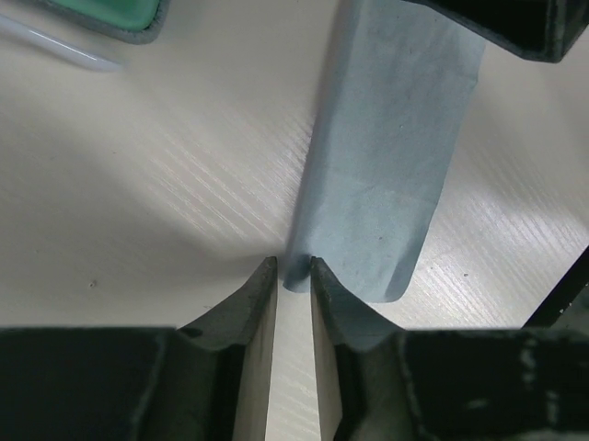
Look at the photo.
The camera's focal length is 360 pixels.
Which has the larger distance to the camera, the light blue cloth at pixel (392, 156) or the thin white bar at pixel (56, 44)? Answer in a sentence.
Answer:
I'd go with the light blue cloth.
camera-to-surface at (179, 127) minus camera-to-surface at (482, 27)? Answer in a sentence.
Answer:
That's about 32 millimetres.
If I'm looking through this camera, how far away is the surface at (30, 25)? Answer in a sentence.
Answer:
It's 109 millimetres away.
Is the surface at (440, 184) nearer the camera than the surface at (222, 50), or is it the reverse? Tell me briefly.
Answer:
The surface at (222, 50), it seems.
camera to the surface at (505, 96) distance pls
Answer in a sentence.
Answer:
Its depth is about 175 millimetres.
